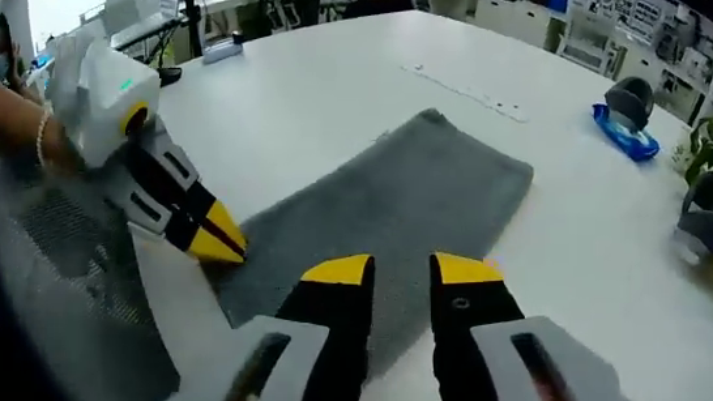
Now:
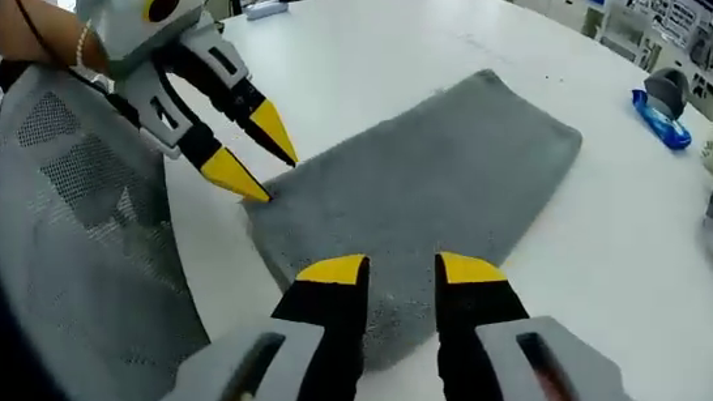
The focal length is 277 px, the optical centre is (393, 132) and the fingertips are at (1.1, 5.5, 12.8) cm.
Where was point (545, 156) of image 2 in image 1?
[494, 191]
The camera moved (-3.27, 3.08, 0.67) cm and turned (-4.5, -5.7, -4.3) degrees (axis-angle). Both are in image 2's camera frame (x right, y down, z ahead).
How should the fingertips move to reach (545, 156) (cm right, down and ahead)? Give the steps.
Same point in image 1: (494, 191)
Lens distortion: too large to triangulate
Depth ~ 28.6 cm
Right of the camera ~ 17.6 cm
Down from the camera ~ 2.8 cm
Offset = (right, down, depth) - fingertips = (17.6, 2.8, 28.6) - (1.1, 5.5, 12.8) = (16.5, -2.7, 15.8) cm
Between the fingers? no
